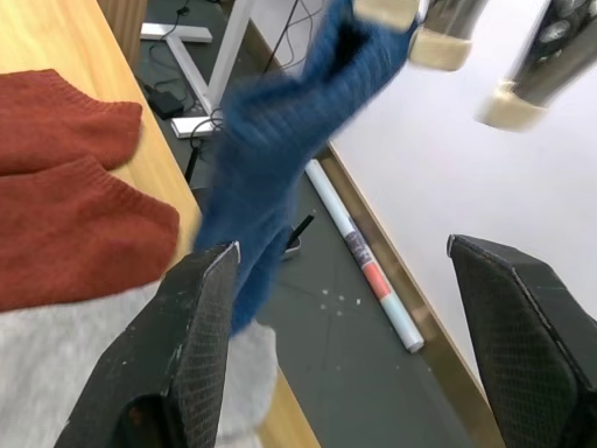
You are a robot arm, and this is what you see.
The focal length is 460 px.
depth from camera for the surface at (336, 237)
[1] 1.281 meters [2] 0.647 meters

1

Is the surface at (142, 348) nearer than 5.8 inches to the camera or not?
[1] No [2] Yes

2

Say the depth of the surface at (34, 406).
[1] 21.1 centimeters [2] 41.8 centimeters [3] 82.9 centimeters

1

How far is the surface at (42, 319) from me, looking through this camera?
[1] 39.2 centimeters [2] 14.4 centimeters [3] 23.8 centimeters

3

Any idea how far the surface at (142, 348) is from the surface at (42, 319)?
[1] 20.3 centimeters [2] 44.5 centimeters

1

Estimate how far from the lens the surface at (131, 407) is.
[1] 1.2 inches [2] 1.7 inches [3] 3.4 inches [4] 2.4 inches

4

